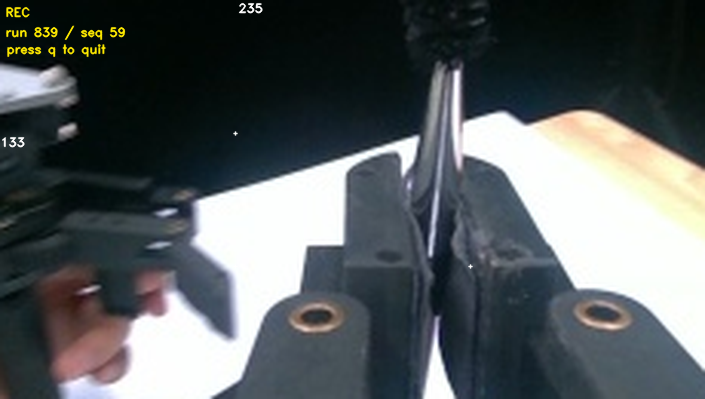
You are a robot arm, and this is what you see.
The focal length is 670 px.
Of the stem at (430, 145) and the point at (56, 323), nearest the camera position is the stem at (430, 145).
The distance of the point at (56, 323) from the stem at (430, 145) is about 0.245 m.
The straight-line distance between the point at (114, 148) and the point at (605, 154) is 0.785 m.
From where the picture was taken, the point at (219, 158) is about 1.179 m away.
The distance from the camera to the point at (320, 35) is 1.159 m.
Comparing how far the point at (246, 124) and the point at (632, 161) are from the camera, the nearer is the point at (632, 161).
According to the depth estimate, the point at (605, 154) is 0.586 m from the camera.
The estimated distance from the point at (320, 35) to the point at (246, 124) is 0.203 m.
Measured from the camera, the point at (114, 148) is 1.080 m away.
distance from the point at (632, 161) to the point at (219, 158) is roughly 0.773 m
